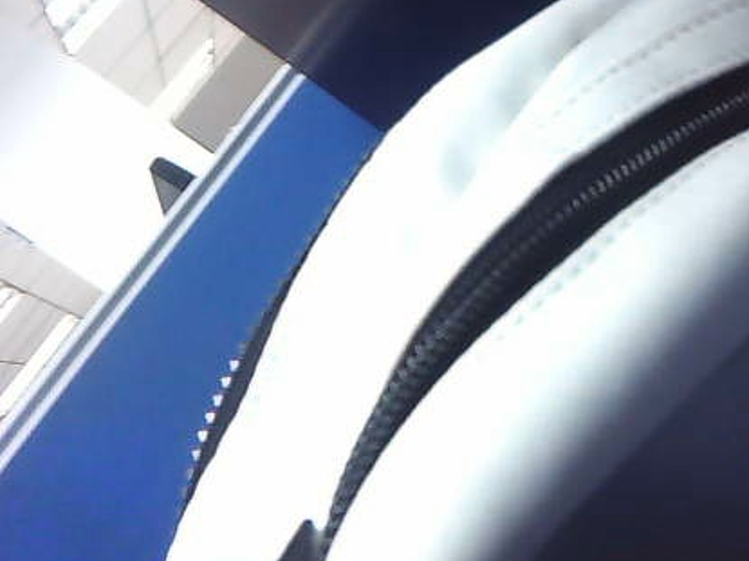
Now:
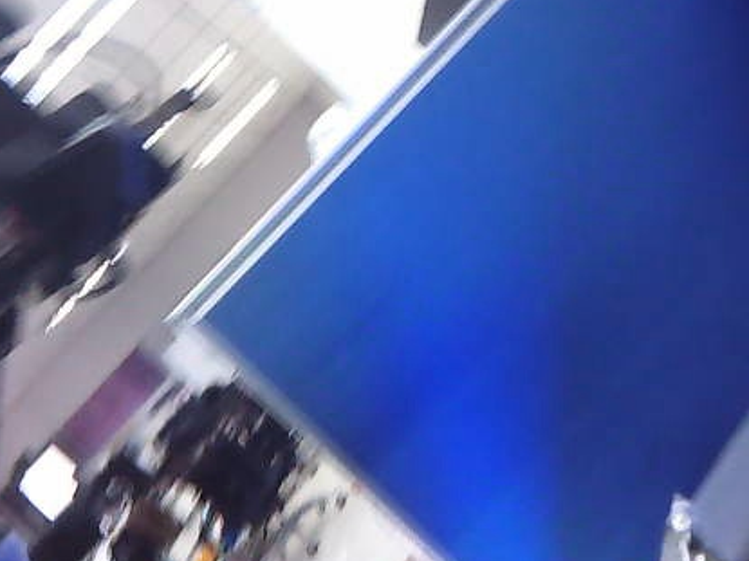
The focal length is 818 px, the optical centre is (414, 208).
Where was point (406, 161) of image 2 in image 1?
[116, 390]
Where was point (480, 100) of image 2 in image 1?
[189, 313]
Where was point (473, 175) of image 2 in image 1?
[192, 391]
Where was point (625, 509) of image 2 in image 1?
out of view
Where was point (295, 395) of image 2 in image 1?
out of view
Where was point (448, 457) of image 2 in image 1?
out of view
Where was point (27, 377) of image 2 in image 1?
out of view
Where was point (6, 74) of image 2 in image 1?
out of view
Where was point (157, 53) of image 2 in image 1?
out of view
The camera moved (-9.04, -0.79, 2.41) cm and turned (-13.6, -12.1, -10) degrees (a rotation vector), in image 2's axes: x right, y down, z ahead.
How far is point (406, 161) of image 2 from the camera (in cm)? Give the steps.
Match in image 1: (116, 390)
Lens distortion: small
With the camera's turn undone = (116, 390) rotated by (13.6, 12.1, 10) degrees = (295, 153)
Disparity in x = 295 - 406 = -111 px
Pixels from centre = 295 - 414 = -119 px
Depth = (focal length * move right - pixels from centre * move ahead) / disparity = (818 * (-9.04) - (-119) * 2.41) / (-111) = (-7394.72 - (-286.79)) / (-111) = -7107.93 / (-111) = 64.0 cm
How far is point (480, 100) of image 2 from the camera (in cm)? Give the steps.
Match in image 1: (189, 313)
Lens distortion: small
With the camera's turn undone = (189, 313) rotated by (13.6, 12.1, 10) degrees = (369, 93)
Disparity in x = 369 - 480 = -111 px
Pixels from centre = 369 - 414 = -45 px
Depth = (focal length * move right - pixels from centre * move ahead) / disparity = (818 * (-9.04) - (-45) * 2.41) / (-111) = (-7394.72 - (-108.45)) / (-111) = -7286.27 / (-111) = 65.6 cm
